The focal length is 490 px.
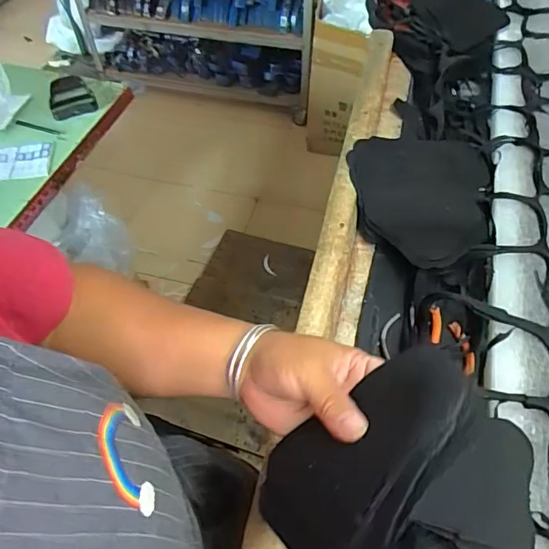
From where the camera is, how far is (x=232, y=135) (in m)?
2.165

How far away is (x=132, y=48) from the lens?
2.159 m

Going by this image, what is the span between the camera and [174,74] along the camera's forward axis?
221.8 cm

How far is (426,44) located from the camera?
86.9cm

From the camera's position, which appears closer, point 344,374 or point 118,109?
point 344,374

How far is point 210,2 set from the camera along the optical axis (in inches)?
79.19

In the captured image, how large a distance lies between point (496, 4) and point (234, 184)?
127.5 centimetres

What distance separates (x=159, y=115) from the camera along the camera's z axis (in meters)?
2.111

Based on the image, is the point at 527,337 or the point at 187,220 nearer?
the point at 527,337

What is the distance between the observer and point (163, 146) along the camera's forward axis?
205.3 centimetres

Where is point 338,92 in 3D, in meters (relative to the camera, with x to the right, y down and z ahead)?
(0.252, -0.717, 1.922)

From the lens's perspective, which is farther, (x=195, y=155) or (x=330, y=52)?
(x=195, y=155)

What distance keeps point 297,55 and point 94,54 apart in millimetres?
954

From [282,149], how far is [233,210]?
400mm

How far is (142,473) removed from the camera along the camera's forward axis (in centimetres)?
26.7

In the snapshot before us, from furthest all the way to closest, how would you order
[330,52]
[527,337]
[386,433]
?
[330,52]
[527,337]
[386,433]

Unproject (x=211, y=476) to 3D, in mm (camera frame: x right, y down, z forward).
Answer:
(-75, 241, 584)

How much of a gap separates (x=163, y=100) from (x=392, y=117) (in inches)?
63.14

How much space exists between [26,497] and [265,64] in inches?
84.60

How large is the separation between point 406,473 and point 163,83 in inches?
89.87

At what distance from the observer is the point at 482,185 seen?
68.6 cm

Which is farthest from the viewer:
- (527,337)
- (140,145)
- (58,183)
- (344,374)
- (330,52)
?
(140,145)

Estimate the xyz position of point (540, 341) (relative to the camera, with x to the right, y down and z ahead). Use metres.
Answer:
(0.284, 0.071, 0.521)
